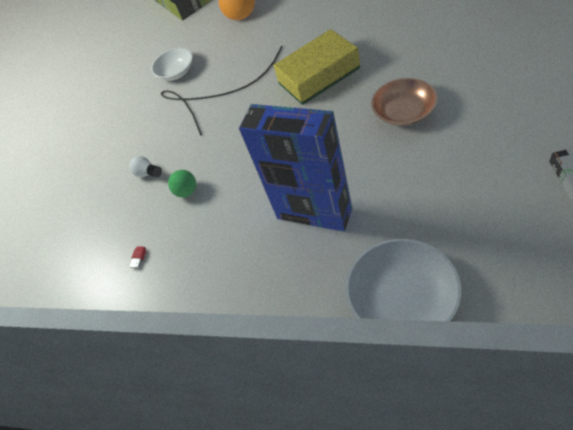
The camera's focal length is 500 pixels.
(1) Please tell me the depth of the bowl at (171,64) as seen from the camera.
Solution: Estimated at 88.6 cm.
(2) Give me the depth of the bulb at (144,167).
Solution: Around 72.7 cm.
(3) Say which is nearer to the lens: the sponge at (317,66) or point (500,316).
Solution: Point (500,316), by the look of it.
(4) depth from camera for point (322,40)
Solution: 77.3 cm from the camera.
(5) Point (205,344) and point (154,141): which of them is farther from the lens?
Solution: Probably point (154,141).
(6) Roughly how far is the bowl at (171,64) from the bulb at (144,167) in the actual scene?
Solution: My estimate is 25.6 cm.
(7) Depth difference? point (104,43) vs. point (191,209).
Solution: Point (104,43) sits 28.9 cm further back.
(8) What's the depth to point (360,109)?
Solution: About 72.9 cm.
